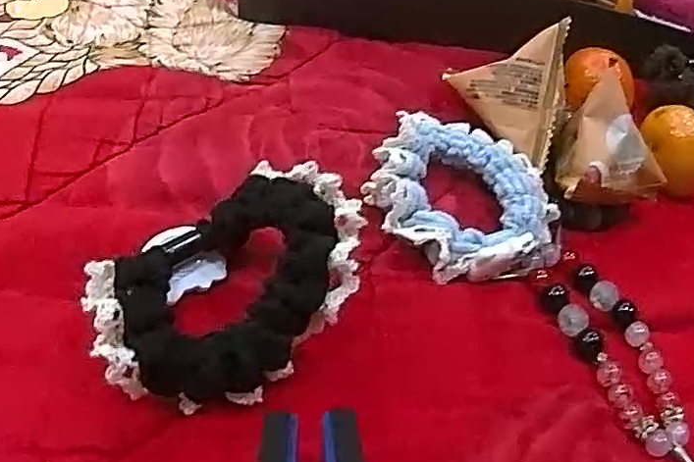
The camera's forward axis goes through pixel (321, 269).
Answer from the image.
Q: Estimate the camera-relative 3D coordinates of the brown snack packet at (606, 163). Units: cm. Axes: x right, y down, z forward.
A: (10.4, -3.7, 19.0)
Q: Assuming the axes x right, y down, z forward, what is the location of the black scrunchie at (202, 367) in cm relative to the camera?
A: (-2.3, 2.2, 13.1)
